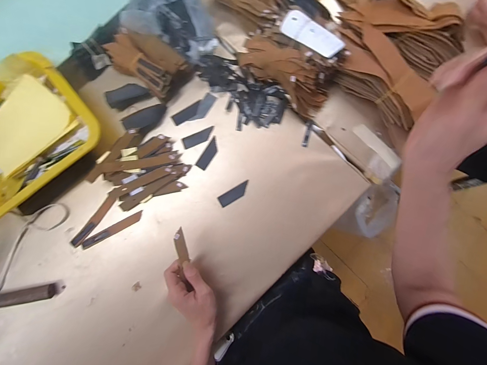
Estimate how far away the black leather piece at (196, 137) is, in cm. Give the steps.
Edges: (181, 141), (214, 127)
Physical size ≈ 6.7 cm
Size in pixels = √((214 - 181)² + (141 - 127)²) = 36 px
Focal length ≈ 230 px
Depth = focal length × physical size / size in pixels = 230 × 6.7 / 36 = 42.8 cm
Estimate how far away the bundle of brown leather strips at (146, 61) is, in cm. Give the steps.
Edges: (103, 46), (168, 90)
Physical size ≈ 14.7 cm
Size in pixels = √((168 - 103)² + (90 - 46)²) = 78 px
Depth = focal length × physical size / size in pixels = 230 × 14.7 / 78 = 43.3 cm
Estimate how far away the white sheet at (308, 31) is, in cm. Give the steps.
Edges: (284, 17), (339, 51)
Physical size ≈ 10.4 cm
Size in pixels = √((339 - 284)² + (51 - 17)²) = 65 px
Depth = focal length × physical size / size in pixels = 230 × 10.4 / 65 = 36.8 cm
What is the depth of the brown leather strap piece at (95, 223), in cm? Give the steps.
Edges: (114, 196), (72, 246)
Physical size ≈ 12.0 cm
Size in pixels = √((114 - 72)² + (246 - 196)²) = 65 px
Depth = focal length × physical size / size in pixels = 230 × 12.0 / 65 = 42.5 cm
